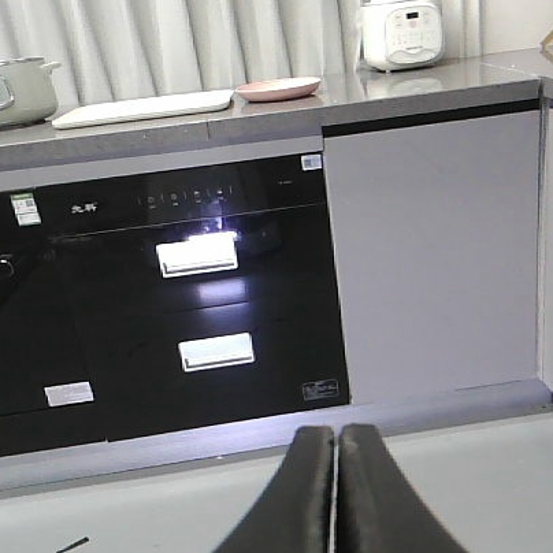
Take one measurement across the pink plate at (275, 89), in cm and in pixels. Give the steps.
Real size ≈ 17.3 cm
Endpoints: (240, 95), (317, 84)
Size in the image = √((317 − 240)² + (95 − 84)²) = 78 px
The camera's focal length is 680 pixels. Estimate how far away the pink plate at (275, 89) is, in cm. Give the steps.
Depth = focal length × real size ÷ size in the image = 680 × 17.3 ÷ 78 = 150.8 cm
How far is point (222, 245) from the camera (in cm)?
147.1
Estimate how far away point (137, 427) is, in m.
1.639
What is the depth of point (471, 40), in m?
1.935
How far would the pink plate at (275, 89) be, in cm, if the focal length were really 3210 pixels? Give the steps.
Depth = focal length × real size ÷ size in the image = 3210 × 17.3 ÷ 78 = 712.0 cm
